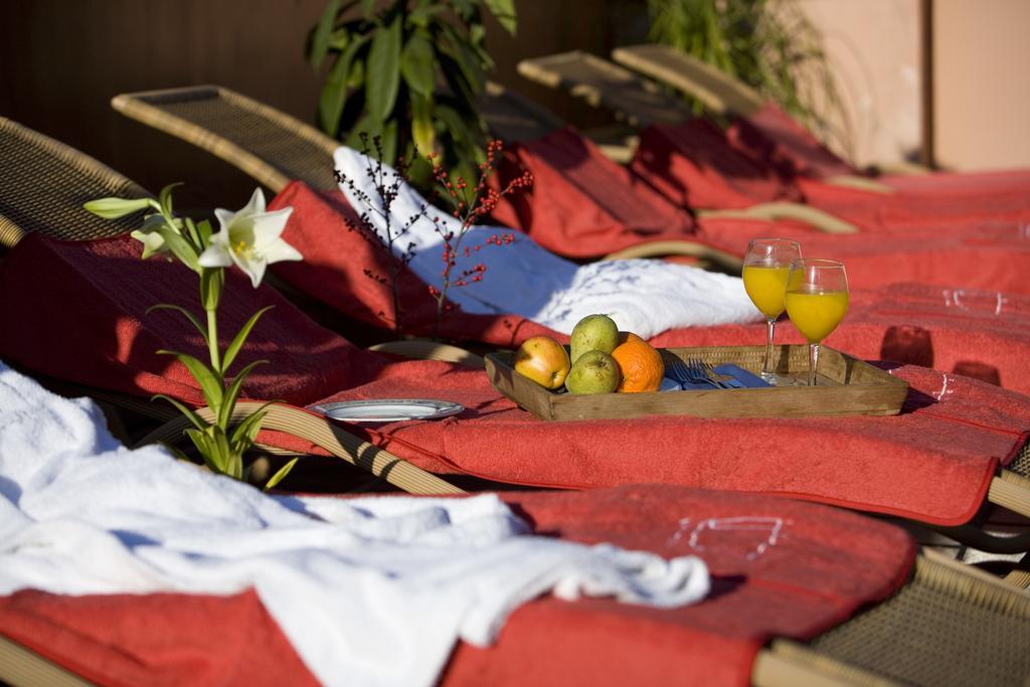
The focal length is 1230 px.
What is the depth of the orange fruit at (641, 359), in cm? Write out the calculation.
Edge pixels: (632, 333), (632, 393)
Real span ≈ 12.1 cm
Span in the image = 393 - 333 = 60 px
Depth = focal length · real span / span in the image = 1230 · 12.1 / 60 = 248.1 cm
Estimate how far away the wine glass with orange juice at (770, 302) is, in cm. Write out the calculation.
Edge pixels: (790, 240), (764, 380)
Real span ≈ 28.8 cm
Span in the image = √((790 - 764)² + (380 - 240)²) = 142 px
Depth = focal length · real span / span in the image = 1230 · 28.8 / 142 = 249.5 cm
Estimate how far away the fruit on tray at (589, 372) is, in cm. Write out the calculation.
Edge pixels: (565, 380), (620, 380)
Real span ≈ 10.7 cm
Span in the image = 620 - 565 = 55 px
Depth = focal length · real span / span in the image = 1230 · 10.7 / 55 = 239.3 cm
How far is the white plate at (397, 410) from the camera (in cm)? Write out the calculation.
Edge pixels: (311, 409), (464, 409)
Real span ≈ 31.3 cm
Span in the image = 464 - 311 = 153 px
Depth = focal length · real span / span in the image = 1230 · 31.3 / 153 = 251.6 cm
